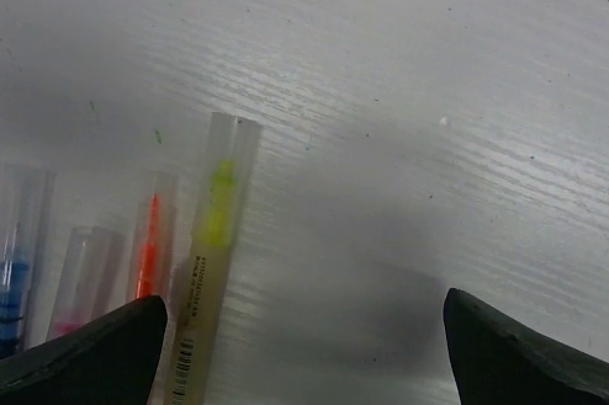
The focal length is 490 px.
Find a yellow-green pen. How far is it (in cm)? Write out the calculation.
Position in the image: (201, 294)
Edge pixels: (180, 291), (223, 299)
Span in the image = √((223 - 180)² + (299 - 291)²) = 44 px
True span ≈ 1.4 cm
Depth = focal length · true span / span in the image = 490 · 1.4 / 44 = 15.6 cm
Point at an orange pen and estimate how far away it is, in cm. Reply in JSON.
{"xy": [148, 252], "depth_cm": 15.4}
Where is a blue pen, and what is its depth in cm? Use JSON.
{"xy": [10, 280], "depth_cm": 15.5}
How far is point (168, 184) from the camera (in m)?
0.15
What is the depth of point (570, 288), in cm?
15.4
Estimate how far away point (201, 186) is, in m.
0.15
